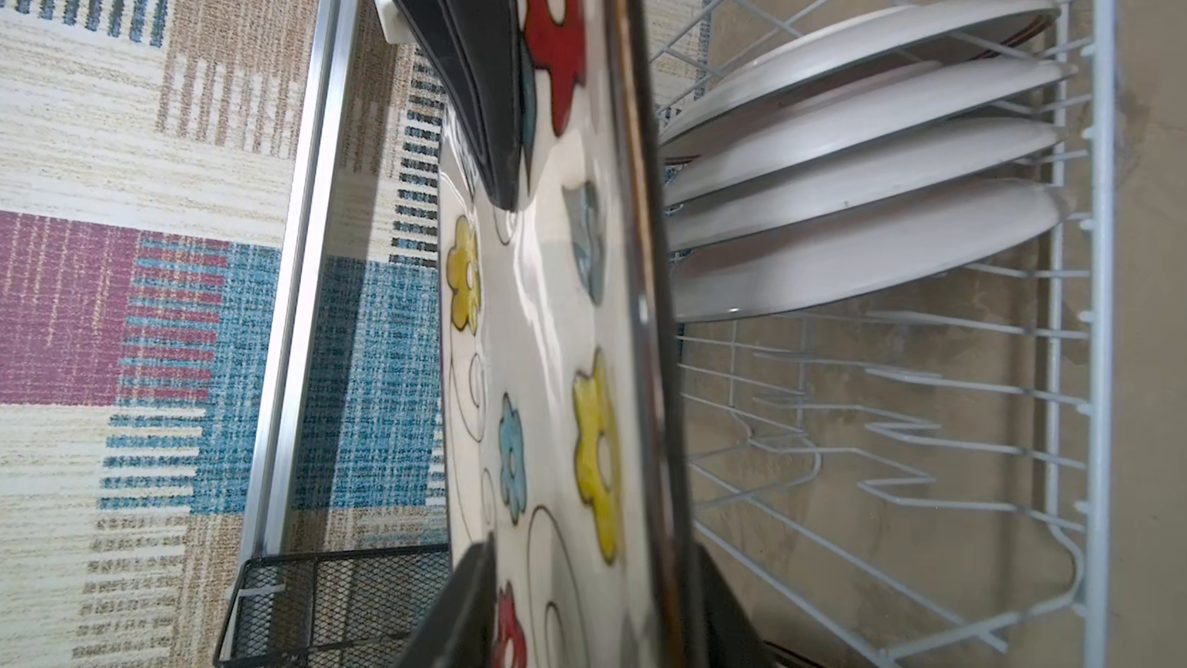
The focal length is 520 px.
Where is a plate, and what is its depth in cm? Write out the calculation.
Position in the image: (896, 166)
Endpoints: (851, 149), (867, 203)
Span in pixels = sqrt((867 - 851)^2 + (203 - 149)^2) = 56 px
Real span: about 1.8 cm
Depth = focal length * real span / span in pixels = 520 * 1.8 / 56 = 16.7 cm
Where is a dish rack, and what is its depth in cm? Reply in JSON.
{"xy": [767, 405], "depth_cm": 43.2}
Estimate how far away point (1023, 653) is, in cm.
24.9
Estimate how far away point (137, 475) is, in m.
0.416
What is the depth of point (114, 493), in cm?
41.0
